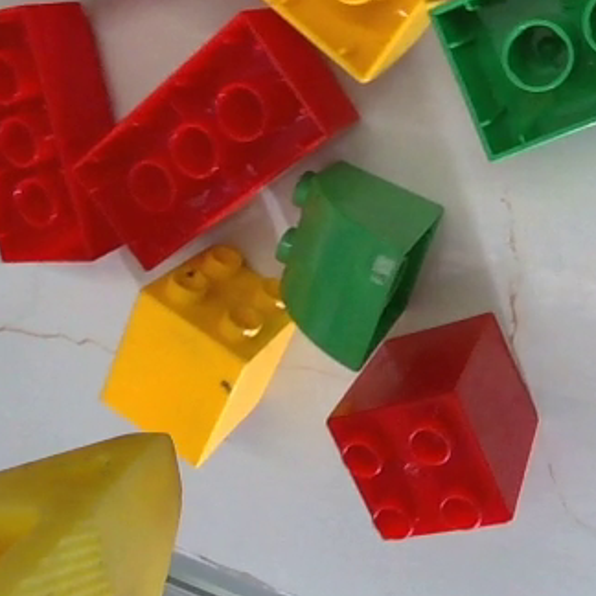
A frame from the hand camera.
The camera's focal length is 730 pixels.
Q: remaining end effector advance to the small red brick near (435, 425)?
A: Approximately 4.0 centimetres.
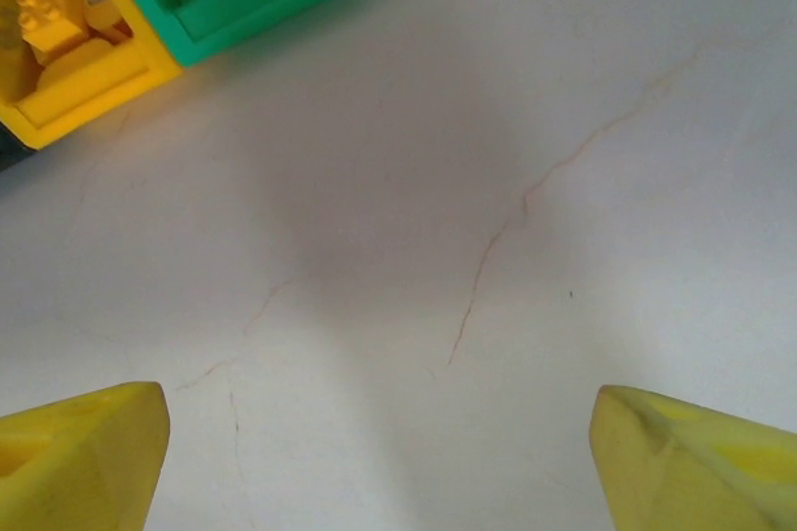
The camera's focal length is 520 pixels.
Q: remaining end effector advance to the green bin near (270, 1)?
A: Approximately 23.0 centimetres.
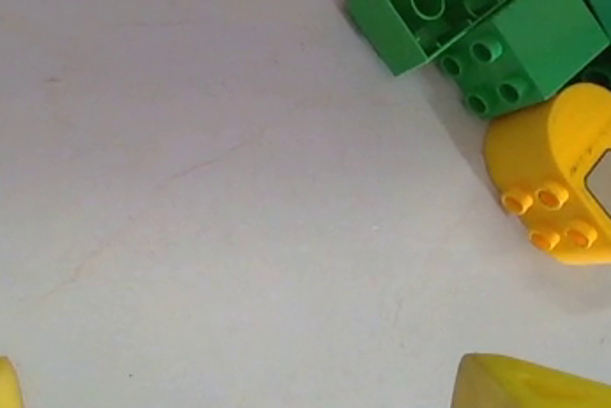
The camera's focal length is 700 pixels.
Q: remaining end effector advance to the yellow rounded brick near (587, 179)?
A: Approximately 12.2 centimetres.
